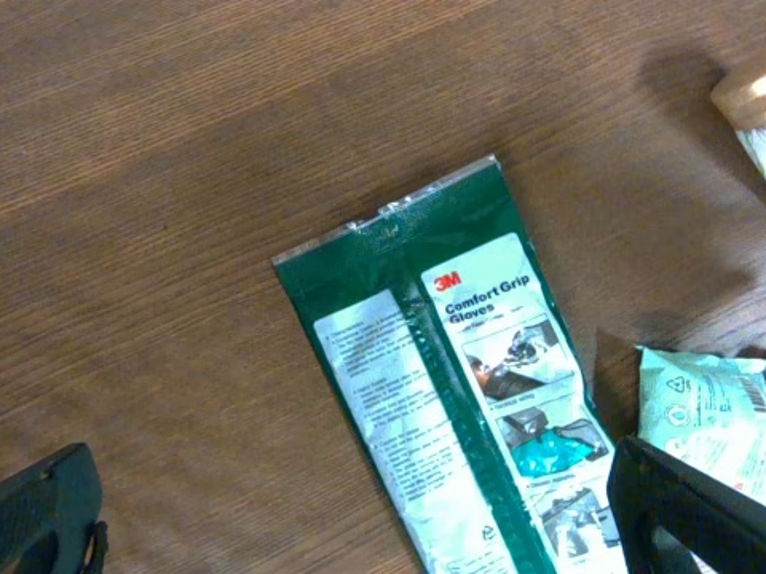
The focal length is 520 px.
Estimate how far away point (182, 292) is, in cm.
30.9
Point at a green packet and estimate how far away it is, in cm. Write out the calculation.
Pixel: (417, 292)
Edge pixels: (363, 443), (574, 356)
Apparent size = sqrt((574 - 363)^2 + (443 - 356)^2) = 228 px
Real size: about 13.2 cm
Depth = focal length * real size / apparent size = 520 * 13.2 / 228 = 30.1 cm
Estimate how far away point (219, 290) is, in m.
0.310
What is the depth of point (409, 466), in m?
0.303
